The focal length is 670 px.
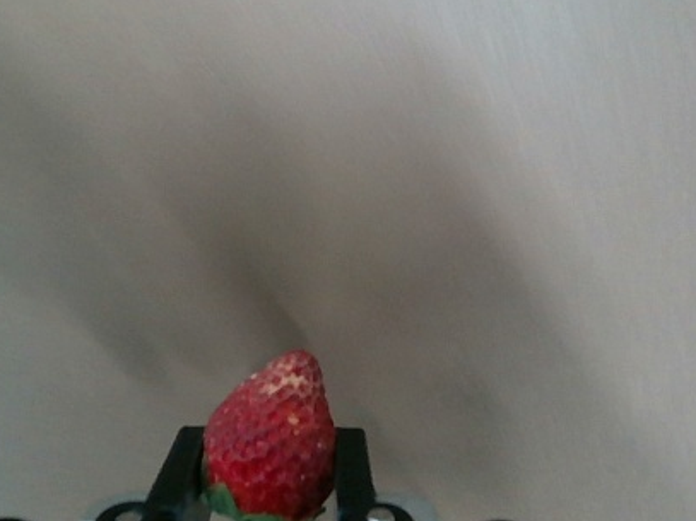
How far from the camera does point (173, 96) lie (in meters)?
0.16

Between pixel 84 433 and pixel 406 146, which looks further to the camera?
pixel 84 433

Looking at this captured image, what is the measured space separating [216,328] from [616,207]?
0.342 feet

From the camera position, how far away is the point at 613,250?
0.16 meters

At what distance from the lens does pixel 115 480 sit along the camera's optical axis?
0.630ft

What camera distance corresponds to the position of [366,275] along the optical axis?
0.17 m

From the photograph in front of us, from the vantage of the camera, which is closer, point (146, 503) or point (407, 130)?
point (146, 503)

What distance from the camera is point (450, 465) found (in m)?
0.18

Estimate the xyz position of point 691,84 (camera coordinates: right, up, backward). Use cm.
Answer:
(7.7, 4.0, -15.0)

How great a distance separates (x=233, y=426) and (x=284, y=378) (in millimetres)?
15

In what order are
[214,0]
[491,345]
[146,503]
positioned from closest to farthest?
[146,503], [214,0], [491,345]

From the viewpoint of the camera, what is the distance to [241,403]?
143 mm

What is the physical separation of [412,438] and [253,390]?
56mm

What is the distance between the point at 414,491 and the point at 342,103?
0.349 ft

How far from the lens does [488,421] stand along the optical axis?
178 mm

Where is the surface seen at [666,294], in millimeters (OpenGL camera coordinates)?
(77, -8, -165)

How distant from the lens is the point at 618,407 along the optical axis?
17.5cm

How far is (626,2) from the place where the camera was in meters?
0.15

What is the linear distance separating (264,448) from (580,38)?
113 mm

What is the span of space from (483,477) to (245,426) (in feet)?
0.25

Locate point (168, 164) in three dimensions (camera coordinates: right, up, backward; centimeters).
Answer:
(-4.5, 2.4, -16.3)

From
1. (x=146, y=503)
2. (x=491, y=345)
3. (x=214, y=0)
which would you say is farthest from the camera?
(x=491, y=345)
